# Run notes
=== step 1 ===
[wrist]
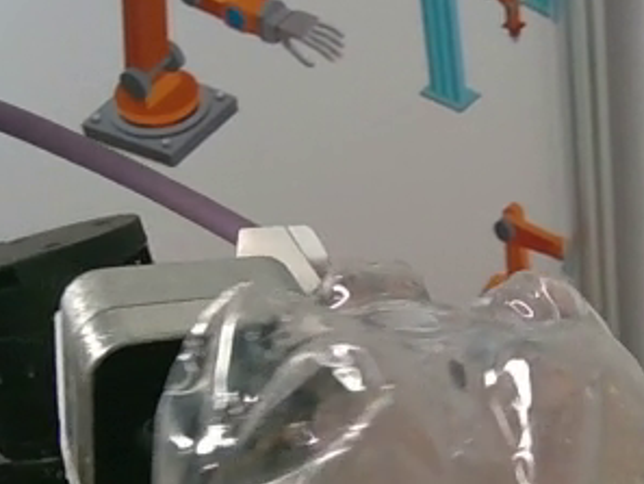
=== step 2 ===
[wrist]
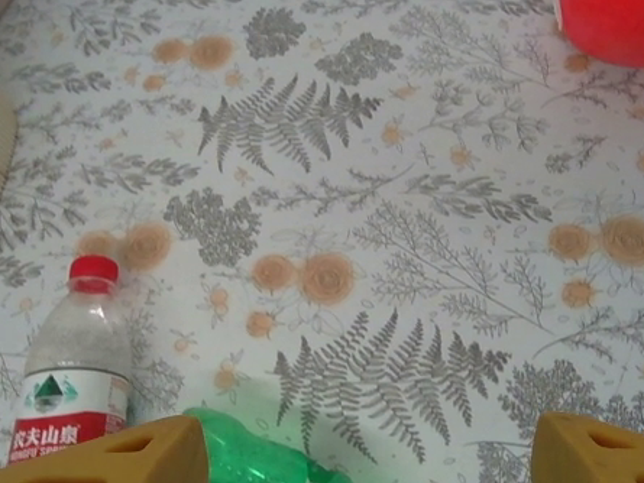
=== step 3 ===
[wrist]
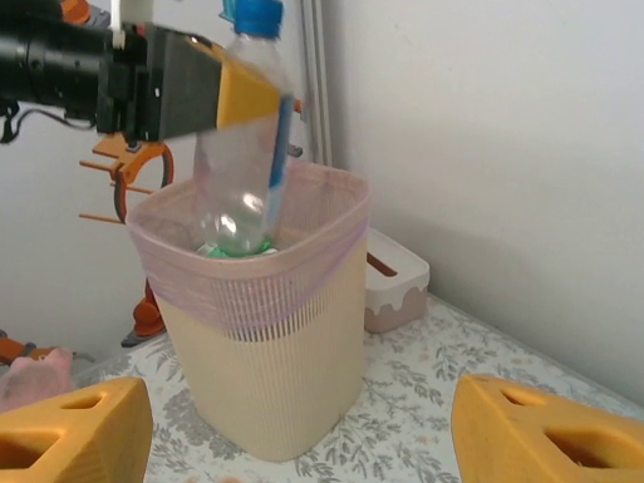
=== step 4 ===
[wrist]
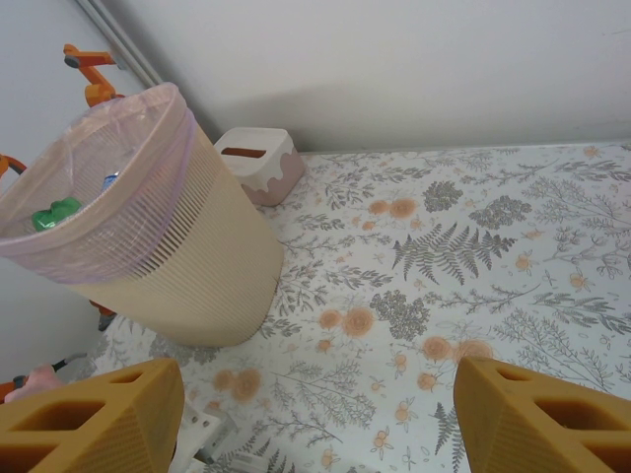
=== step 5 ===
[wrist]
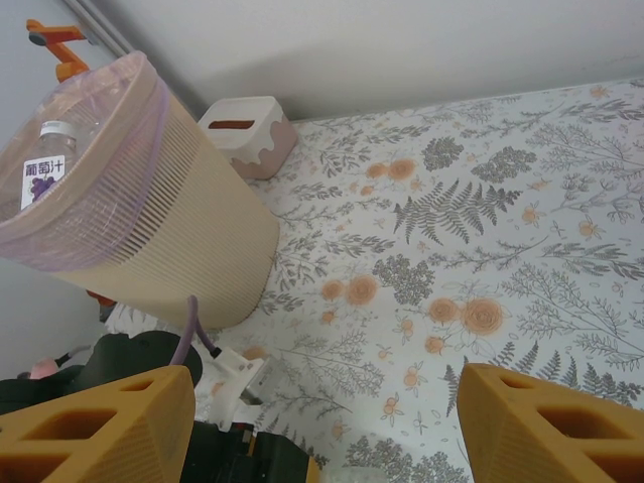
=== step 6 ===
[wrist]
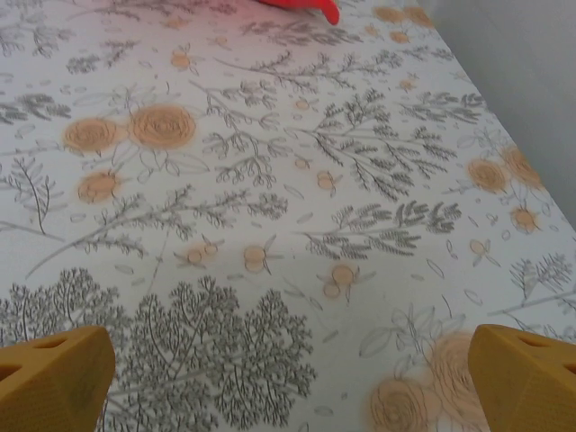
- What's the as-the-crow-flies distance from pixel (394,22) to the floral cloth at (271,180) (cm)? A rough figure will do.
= 24
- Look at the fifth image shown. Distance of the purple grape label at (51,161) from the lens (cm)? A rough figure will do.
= 45
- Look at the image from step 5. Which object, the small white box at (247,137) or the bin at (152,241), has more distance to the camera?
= small white box
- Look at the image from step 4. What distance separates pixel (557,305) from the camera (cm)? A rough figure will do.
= 41
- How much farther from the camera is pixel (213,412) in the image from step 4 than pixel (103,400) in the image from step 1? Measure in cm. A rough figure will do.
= 25
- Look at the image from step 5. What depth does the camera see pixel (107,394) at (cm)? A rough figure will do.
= 8
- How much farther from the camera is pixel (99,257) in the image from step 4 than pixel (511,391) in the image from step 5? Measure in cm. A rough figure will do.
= 31
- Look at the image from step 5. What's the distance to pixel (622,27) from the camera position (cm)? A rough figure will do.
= 48
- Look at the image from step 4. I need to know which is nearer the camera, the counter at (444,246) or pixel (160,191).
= pixel (160,191)
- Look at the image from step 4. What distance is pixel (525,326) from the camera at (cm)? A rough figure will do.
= 41
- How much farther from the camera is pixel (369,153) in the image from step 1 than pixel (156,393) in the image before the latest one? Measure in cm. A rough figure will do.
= 72
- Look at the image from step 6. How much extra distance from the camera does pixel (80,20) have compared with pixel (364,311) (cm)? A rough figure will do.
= 8
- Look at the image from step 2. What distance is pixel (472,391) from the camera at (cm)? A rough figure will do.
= 36
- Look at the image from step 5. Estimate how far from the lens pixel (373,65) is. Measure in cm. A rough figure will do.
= 66
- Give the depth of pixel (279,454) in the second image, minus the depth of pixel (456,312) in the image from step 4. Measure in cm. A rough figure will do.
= -13
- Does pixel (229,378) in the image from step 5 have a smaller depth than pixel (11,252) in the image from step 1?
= No
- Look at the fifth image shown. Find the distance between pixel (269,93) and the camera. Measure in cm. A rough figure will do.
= 82
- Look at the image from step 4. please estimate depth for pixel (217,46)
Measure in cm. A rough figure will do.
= 75
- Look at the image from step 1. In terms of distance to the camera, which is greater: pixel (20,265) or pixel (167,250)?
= pixel (167,250)
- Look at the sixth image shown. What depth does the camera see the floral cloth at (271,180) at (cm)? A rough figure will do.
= 21
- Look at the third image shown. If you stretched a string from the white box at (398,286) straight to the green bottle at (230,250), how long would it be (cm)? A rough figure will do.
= 39
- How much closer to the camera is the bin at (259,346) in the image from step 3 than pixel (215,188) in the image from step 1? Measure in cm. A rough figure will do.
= 24
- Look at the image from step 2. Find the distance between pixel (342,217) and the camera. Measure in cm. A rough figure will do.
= 43
